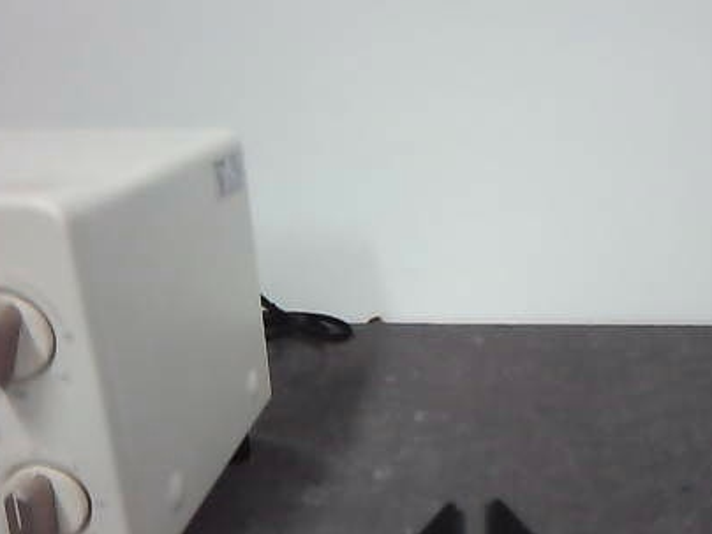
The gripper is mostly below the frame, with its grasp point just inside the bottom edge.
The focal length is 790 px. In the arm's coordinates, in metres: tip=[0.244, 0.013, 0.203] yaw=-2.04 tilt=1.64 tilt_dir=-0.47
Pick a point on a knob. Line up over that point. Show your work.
Knob: pixel (2, 339)
Spot straight below the gripper: below the picture
Error right in the picture ≈ -0.170 m
Error up in the picture ≈ 0.168 m
Picture right, in the arm's axes = (cos(yaw), sin(yaw)) = (cos(-2.04), sin(-2.04)) = (-0.452, -0.892)
Picture up, in the arm's axes = (-sin(yaw), cos(yaw)) = (0.892, -0.452)
Move = error right · picture right + error up · picture up = -0.170 · (-0.452, -0.892) + 0.168 · (0.892, -0.452) = (0.227, 0.076) m
Goal = tip + move = (0.244, 0.013) + (0.227, 0.076) = (0.471, 0.089) m
Length of the move = √(0.227² + 0.076²) = 0.239 m
Lined up before moving (within 0.02 m)? 0.239 ≥ 0.02, so no
